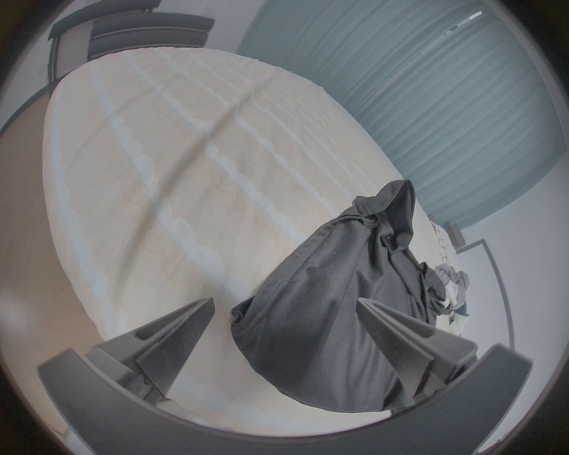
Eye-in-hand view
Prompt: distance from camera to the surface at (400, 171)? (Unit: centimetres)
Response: 123.6 cm

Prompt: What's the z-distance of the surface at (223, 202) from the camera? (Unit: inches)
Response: 5.0 in

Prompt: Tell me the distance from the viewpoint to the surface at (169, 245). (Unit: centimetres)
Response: 9.0 cm

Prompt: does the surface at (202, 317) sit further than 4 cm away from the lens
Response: yes

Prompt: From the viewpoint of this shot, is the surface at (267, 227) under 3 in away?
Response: no

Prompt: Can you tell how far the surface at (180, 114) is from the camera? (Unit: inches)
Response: 5.3 in

